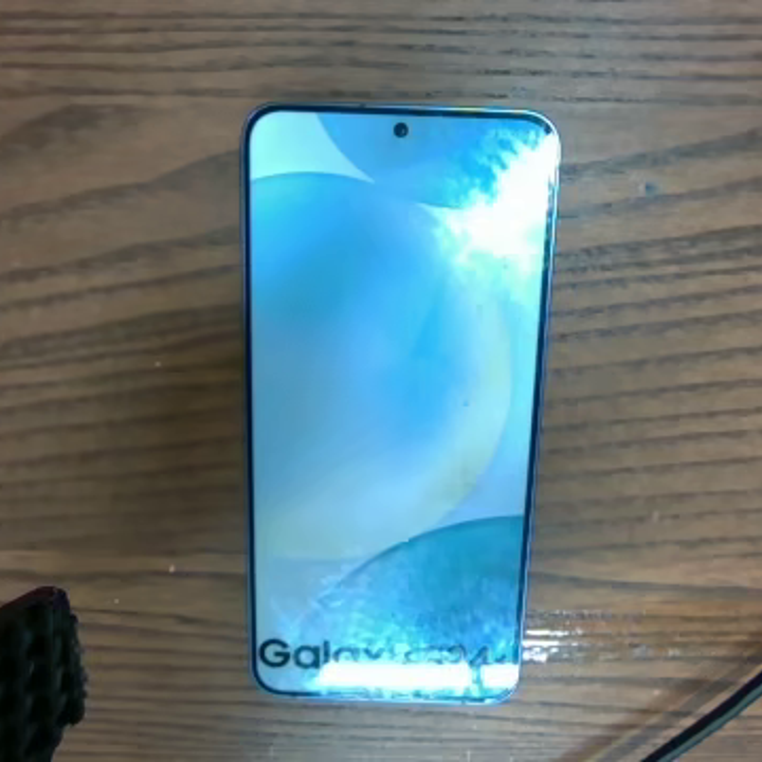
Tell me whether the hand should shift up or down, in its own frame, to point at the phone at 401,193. Up.
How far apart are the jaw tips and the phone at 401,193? About 10.3 cm.
